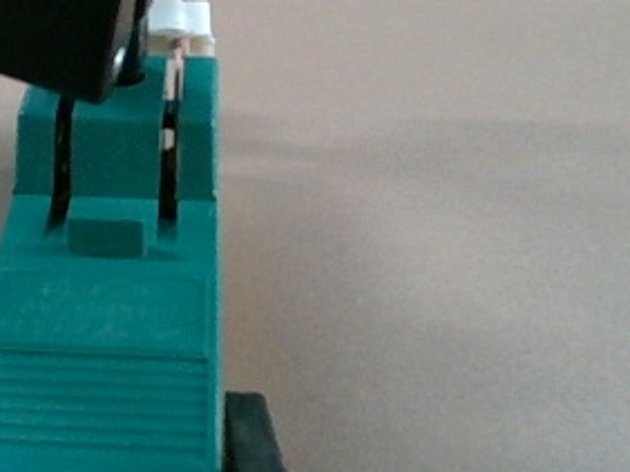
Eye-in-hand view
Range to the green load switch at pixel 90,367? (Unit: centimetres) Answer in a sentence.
Measured from the camera, the green load switch at pixel 90,367 is 14.1 cm away.
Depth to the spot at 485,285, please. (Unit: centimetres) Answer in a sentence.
The spot at 485,285 has a depth from the camera of 21.5 cm.
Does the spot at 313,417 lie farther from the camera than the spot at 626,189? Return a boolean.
False
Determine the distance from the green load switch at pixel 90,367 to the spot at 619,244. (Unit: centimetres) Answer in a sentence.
From the green load switch at pixel 90,367 to the spot at 619,244 it is 14.6 cm.
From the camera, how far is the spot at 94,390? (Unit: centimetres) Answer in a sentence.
The z-distance from the camera to the spot at 94,390 is 13.8 cm.
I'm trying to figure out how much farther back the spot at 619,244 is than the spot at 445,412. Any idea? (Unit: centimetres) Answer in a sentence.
From the viewpoint, the spot at 619,244 is farther than the spot at 445,412 by approximately 4.9 cm.
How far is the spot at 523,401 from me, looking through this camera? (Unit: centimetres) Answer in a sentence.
The spot at 523,401 has a depth from the camera of 18.9 cm.
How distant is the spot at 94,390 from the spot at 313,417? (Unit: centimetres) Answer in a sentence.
The segment joining the spot at 313,417 and the spot at 94,390 has a length of 5.5 cm.
